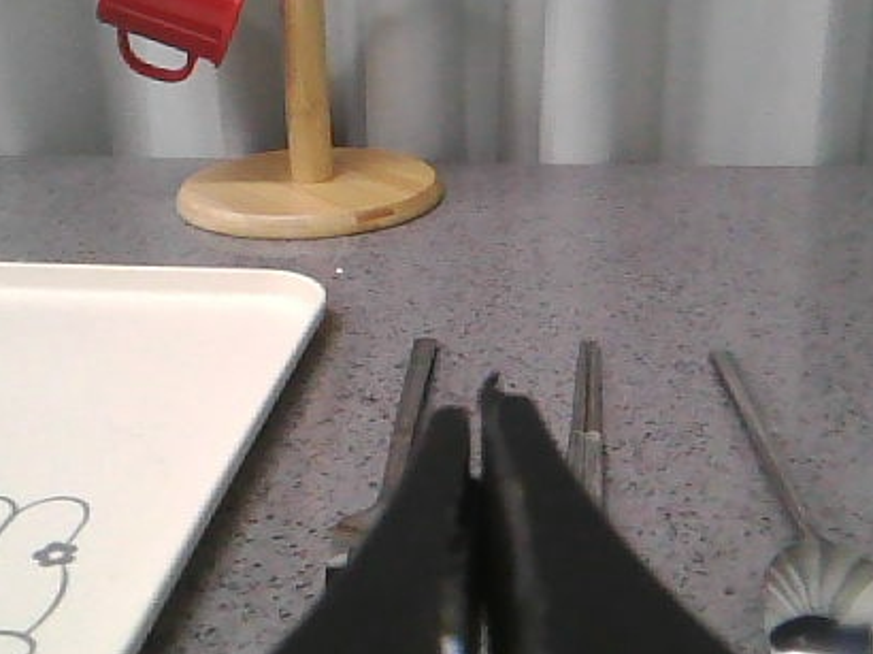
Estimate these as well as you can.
Input: Is it untrue that the fork at pixel 412,410 is not right of the spoon at pixel 842,631?
Output: No.
Input: To get the spoon at pixel 842,631 out of the picture by the longest sideways route, do I slide it left or right?
Output: Left.
